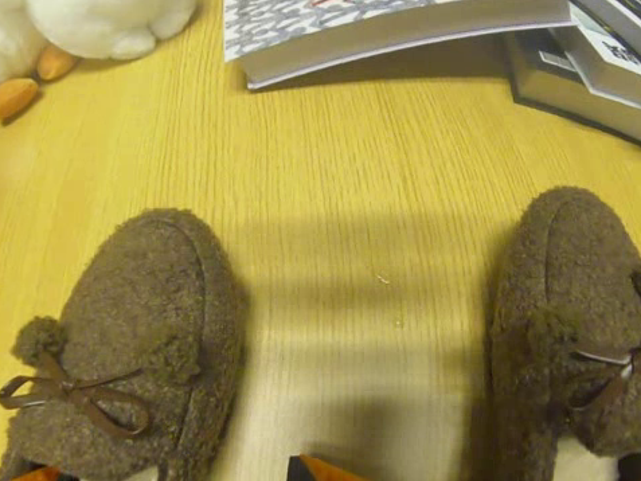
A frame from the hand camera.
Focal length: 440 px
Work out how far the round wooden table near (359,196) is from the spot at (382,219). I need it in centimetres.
About 2.1 centimetres.
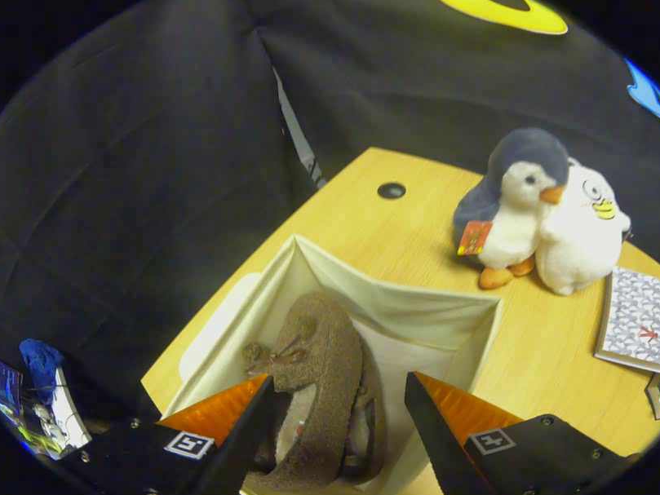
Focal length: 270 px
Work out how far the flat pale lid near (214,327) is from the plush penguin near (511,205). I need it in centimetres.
About 50.6 centimetres.
